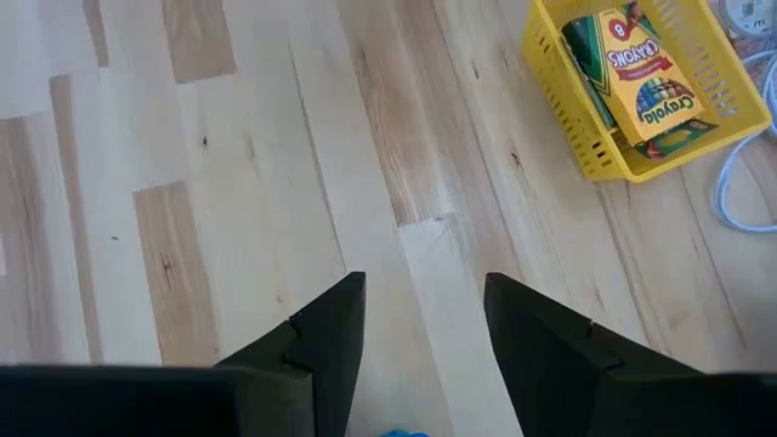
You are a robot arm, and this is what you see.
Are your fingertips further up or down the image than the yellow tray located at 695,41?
down
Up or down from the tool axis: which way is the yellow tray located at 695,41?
up
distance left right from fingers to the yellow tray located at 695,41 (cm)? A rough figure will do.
21 cm to the right
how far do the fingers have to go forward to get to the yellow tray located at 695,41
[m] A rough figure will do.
around 0.21 m
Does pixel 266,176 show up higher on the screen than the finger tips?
yes
